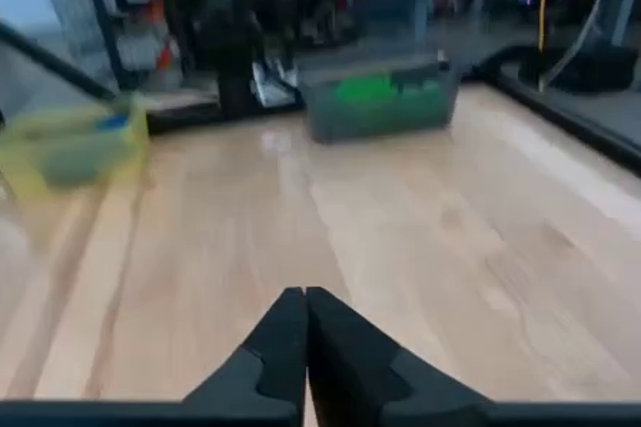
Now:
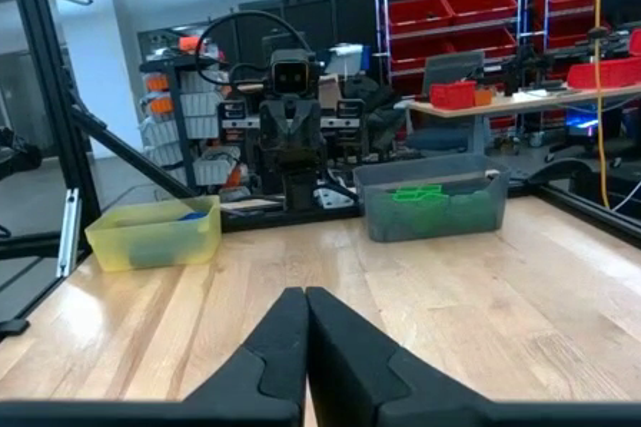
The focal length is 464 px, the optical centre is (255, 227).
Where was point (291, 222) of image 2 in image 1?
[226, 122]
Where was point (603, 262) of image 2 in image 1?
[551, 164]
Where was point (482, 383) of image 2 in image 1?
[435, 311]
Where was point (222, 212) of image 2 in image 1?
[149, 116]
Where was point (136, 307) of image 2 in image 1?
[56, 238]
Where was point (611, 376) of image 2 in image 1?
[560, 296]
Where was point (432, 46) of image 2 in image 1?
out of view
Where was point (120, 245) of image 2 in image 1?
[33, 164]
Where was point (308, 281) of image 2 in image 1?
[248, 196]
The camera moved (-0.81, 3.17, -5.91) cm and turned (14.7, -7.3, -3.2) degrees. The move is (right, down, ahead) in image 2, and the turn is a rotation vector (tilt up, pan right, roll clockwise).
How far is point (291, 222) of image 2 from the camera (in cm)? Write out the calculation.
Match in image 1: (226, 122)
Lens distortion: small
Without the rotation = (226, 122) rotated by (-14.7, 7.3, 3.2) degrees = (288, 243)
Disparity in y = 243 − 222 = 21 px
Pixels from centre = 243 − 227 = 16 px
Depth = (focal length × move down − pixels from centre × move ahead) / disparity = (464 × 3.17 − 16 × (-5.91)) / 21 = (1470.88 − (-94.56)) / 21 = 1565.44 / 21 = 74.5 cm
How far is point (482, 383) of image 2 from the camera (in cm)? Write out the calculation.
Match in image 1: (435, 311)
Lens distortion: small
Without the rotation = (435, 311) rotated by (-14.7, 7.3, 3.2) degrees = (518, 467)
Disparity in y = 467 − 383 = 84 px
Pixels from centre = 467 − 227 = 240 px
Depth = (focal length × move down − pixels from centre × move ahead) / disparity = (464 × 3.17 − 240 × (-5.91)) / 84 = (1470.88 − (-1418.4)) / 84 = 2889.28 / 84 = 34.4 cm
